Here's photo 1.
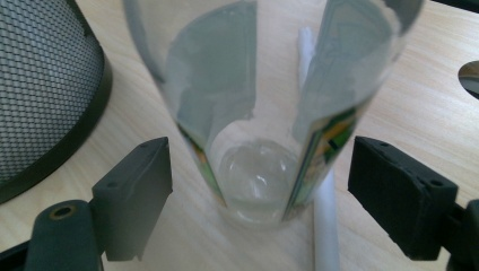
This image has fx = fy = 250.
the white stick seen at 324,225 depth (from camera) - 0.138 m
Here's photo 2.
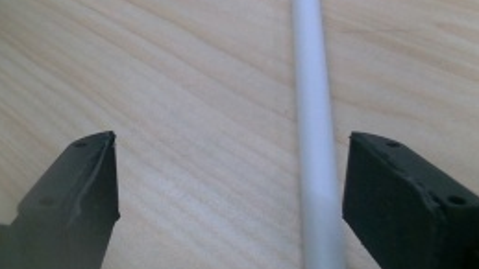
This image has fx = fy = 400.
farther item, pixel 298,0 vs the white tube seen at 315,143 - pixel 298,0
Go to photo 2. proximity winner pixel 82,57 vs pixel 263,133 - pixel 263,133
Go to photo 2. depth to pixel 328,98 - 0.163 m
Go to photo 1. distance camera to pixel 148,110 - 0.198 m
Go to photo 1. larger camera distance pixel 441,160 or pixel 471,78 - pixel 471,78
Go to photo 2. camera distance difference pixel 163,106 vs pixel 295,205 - 0.025 m
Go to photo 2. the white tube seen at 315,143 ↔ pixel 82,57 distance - 0.117 m
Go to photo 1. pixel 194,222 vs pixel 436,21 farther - pixel 436,21
